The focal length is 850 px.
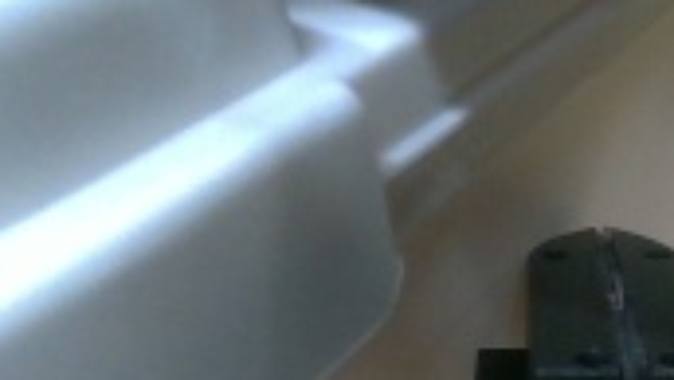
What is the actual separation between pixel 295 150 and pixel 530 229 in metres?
0.048

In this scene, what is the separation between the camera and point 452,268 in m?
0.091

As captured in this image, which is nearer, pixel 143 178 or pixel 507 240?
pixel 143 178

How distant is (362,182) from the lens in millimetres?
70

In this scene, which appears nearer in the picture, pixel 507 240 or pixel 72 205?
pixel 72 205

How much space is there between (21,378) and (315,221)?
23 mm

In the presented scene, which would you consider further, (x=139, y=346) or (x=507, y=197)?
(x=507, y=197)

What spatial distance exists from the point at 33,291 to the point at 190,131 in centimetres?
1.5

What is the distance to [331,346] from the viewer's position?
0.239ft

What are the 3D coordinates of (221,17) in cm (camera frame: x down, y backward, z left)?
(-1.2, -6.2, 0.7)

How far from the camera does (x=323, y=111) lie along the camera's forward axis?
6.6cm

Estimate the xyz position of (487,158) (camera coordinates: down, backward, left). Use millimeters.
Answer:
(-3, -83, -15)

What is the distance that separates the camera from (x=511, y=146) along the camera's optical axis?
89mm

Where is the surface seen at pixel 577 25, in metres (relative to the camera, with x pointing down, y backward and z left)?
(-0.017, -0.089, -0.025)

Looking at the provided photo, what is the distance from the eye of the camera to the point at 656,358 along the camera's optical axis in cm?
7.4

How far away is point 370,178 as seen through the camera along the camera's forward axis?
0.070 m

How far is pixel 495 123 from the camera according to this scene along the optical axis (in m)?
0.082

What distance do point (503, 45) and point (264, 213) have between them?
3.1 centimetres

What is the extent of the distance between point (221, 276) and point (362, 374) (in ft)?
0.091

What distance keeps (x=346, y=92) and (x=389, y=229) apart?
1.5 cm

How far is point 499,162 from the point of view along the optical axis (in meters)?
0.089
